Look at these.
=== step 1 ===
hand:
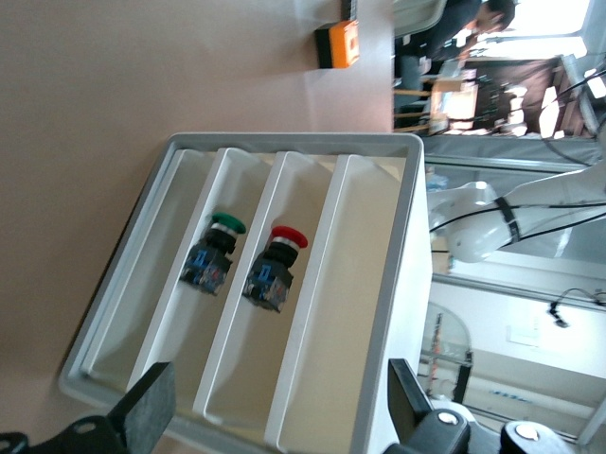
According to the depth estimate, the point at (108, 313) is 36.2 cm from the camera.
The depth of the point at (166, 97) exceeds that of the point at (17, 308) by 11.2 cm.
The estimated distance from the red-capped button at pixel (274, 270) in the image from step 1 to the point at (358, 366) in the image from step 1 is 11.2 cm.
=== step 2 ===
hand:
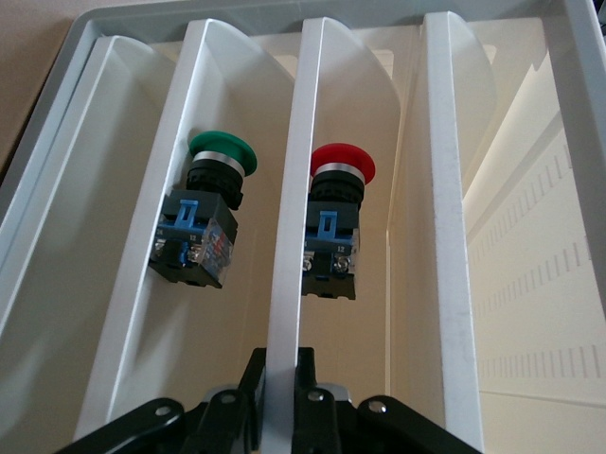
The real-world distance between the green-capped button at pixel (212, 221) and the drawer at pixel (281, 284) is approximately 4.7 cm.
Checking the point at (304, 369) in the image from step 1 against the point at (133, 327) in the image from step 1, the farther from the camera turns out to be the point at (133, 327) in the image from step 1.
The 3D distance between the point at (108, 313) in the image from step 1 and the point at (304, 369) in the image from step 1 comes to 21.2 cm.
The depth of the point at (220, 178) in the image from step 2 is 18.5 cm.
